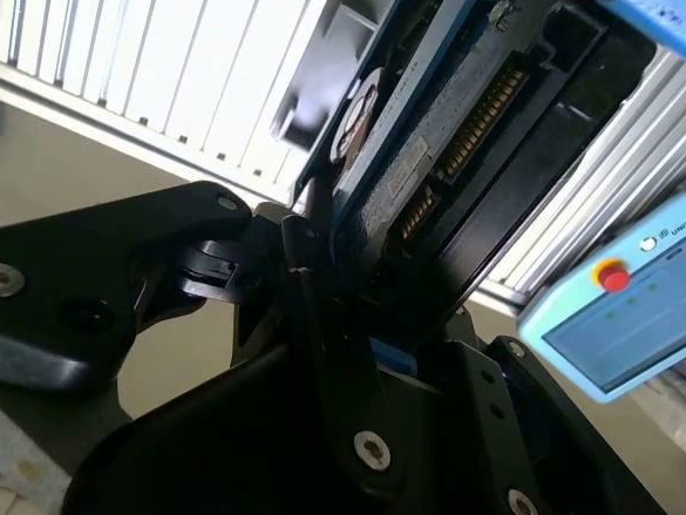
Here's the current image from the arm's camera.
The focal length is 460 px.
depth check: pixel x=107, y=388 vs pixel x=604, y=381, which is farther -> Pixel x=604, y=381
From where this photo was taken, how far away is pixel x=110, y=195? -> 1.355 m
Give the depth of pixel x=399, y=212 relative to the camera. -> 0.105 m
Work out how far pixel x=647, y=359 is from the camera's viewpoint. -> 0.588 m
